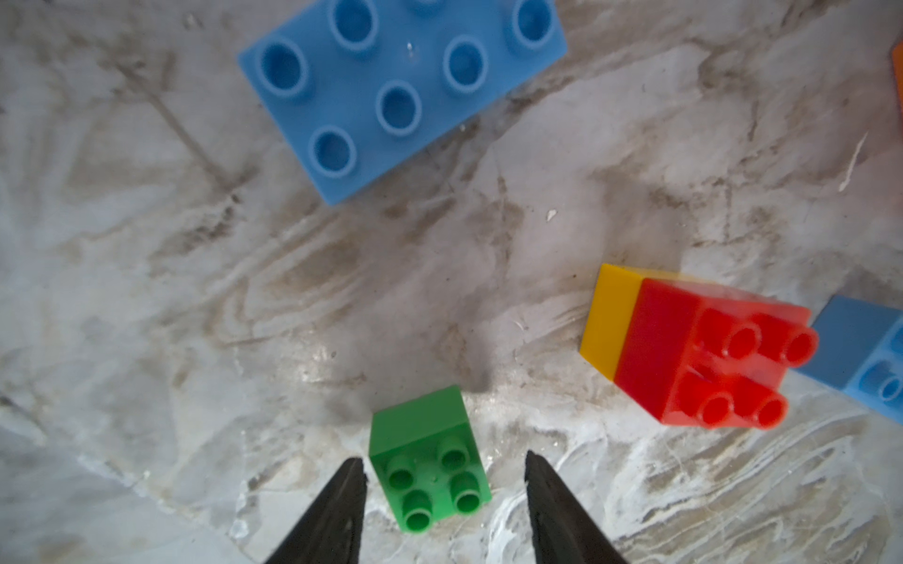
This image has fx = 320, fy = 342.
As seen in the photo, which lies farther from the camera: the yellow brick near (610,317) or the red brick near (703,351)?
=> The yellow brick.
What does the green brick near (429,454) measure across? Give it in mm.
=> 30 millimetres.
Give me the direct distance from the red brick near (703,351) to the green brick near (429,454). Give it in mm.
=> 78 millimetres.
